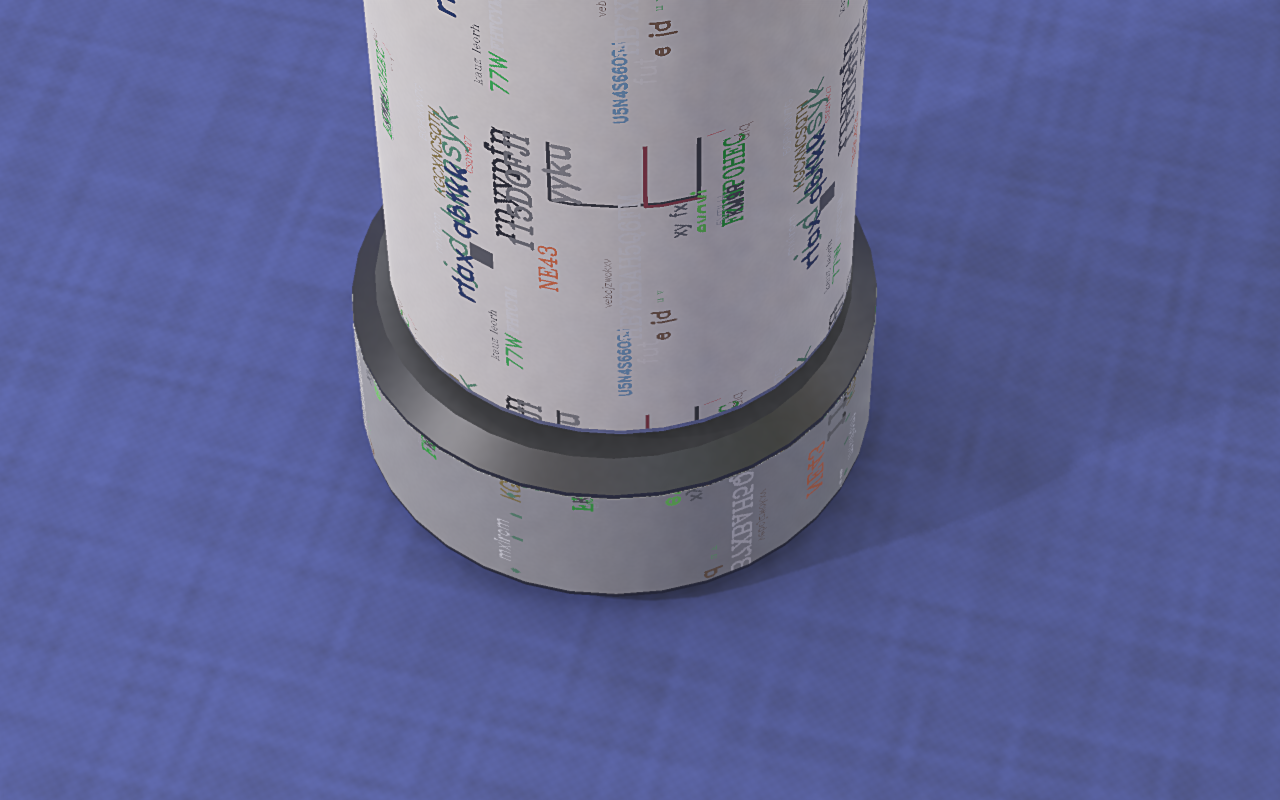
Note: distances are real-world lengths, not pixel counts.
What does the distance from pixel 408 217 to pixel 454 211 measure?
1.6 cm

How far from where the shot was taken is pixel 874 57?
0.64m

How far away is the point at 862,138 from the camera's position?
627 mm

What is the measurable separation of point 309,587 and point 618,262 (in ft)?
0.31

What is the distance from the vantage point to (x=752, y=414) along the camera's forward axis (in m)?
0.54

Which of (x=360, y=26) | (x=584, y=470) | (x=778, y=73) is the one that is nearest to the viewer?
(x=778, y=73)

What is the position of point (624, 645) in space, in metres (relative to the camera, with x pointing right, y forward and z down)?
(-0.002, 0.558, 0.039)

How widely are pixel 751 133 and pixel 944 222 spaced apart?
130mm

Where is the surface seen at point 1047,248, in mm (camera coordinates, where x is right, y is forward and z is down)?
(71, 610, -27)

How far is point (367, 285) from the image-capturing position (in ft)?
1.84

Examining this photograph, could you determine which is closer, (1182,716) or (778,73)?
(778,73)

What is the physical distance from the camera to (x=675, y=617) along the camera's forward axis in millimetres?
561

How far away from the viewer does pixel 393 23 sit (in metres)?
0.49

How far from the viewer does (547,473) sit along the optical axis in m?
0.54

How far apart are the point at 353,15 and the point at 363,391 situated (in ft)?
0.35

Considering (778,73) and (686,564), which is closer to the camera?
(778,73)

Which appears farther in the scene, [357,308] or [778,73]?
[357,308]

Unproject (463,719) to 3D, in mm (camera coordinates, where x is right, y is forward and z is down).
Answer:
(-28, 549, 50)

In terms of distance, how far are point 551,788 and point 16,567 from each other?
9.8cm

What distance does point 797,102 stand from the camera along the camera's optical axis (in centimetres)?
49.3

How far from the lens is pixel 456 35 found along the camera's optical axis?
0.48 meters

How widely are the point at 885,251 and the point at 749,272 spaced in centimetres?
10.0

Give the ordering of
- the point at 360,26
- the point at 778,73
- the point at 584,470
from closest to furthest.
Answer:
the point at 778,73 → the point at 584,470 → the point at 360,26
